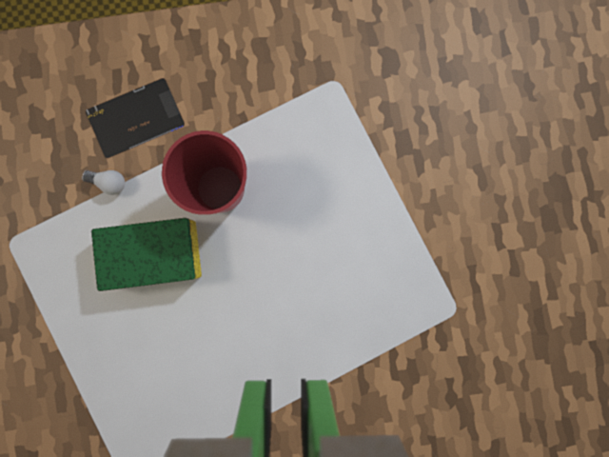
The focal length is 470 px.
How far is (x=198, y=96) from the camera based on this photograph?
47.3 centimetres

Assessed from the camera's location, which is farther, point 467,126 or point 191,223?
point 467,126

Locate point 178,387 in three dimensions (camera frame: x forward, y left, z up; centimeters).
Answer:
(45.6, 12.3, -15.5)

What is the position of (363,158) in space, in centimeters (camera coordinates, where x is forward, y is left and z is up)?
(47.6, -6.1, 7.1)

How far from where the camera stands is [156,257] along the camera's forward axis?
42.4cm

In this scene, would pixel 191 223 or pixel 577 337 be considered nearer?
pixel 191 223

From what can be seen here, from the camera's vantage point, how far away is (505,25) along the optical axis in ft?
1.609

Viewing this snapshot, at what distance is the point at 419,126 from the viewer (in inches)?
18.92

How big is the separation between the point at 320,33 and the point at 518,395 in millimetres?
419

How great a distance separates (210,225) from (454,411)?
0.306 meters

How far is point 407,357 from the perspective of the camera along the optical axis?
0.467 meters

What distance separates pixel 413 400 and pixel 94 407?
31.2 cm

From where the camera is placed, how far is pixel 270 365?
0.461 m

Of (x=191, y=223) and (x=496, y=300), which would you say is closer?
(x=191, y=223)

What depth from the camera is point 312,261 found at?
1.536 ft

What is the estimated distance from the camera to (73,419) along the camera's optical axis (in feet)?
1.478

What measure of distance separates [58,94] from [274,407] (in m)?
0.379
